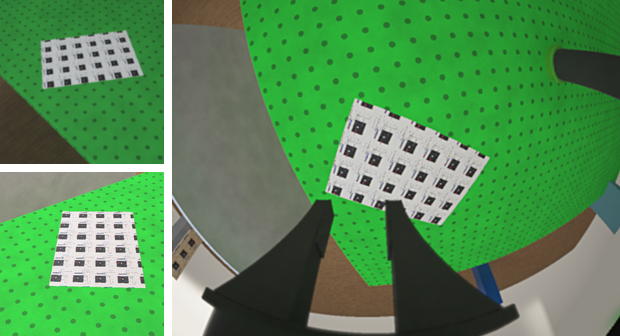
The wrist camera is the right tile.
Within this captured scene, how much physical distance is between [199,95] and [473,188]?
0.783 metres

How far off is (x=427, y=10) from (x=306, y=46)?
0.209 metres

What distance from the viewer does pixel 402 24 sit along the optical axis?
8.69 inches

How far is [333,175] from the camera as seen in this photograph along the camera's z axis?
350 millimetres

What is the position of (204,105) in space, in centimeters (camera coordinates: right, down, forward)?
(-54.1, -16.8, 27.7)

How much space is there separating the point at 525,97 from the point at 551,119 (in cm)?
11.6

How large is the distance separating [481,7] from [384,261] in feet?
2.250

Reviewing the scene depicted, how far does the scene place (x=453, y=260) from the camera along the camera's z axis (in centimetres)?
55.2

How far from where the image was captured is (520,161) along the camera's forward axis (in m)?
0.367

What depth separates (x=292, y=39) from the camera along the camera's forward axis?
8.34 inches

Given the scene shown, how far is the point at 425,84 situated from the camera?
0.275 metres

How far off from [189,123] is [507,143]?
2.571 ft

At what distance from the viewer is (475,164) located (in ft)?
1.178

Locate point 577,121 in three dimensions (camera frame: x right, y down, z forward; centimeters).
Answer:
(53.8, -11.9, 32.2)

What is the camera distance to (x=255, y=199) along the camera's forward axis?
1.537 ft

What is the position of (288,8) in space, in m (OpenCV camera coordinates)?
(-0.177, -0.273, 0.179)

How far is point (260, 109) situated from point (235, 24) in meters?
0.955

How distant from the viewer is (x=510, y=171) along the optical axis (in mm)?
379
